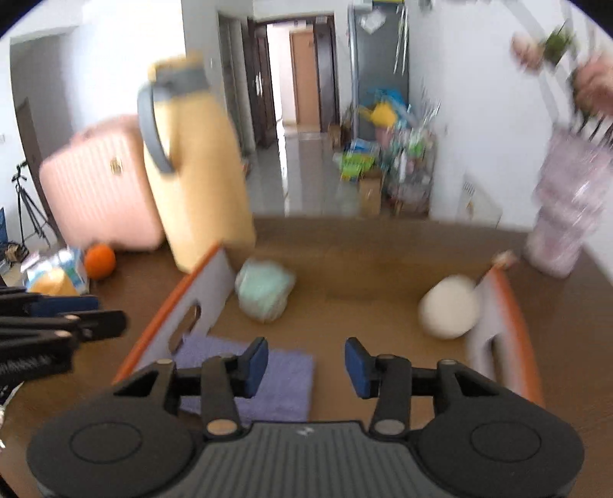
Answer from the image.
1. How long would a straight line from the tray at (215, 279) to the point at (120, 307) be? No need to be exact.
0.18 m
2. How long would a straight line from the purple towel at (283, 379) to the point at (419, 275) be? No need to be exact.
0.18 m
3. How long would a straight line from the point at (127, 233) to the point at (200, 133) be? No need to be exact.
0.26 m
4. How long would a straight line from the point at (312, 170) to the point at (292, 99) be? No need to be exact.
2.08 m
5. Is it the point at (532, 332) or the purple towel at (283, 379) that's farther from the camera?
the point at (532, 332)
6. closer one? the tray at (215, 279) / the point at (292, 99)
the tray at (215, 279)
7. From the camera, how far is the point at (419, 275)? No need to be exact.
0.30 m
